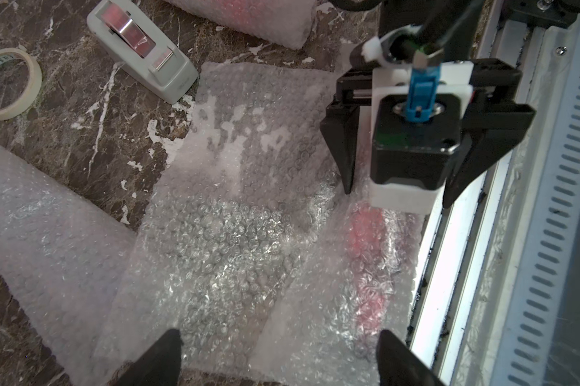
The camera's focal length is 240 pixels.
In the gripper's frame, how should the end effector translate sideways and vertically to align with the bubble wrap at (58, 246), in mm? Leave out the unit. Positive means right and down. -195, 41
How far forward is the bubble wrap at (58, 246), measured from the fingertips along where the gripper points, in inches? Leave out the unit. 4.5
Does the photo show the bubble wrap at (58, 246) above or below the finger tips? above
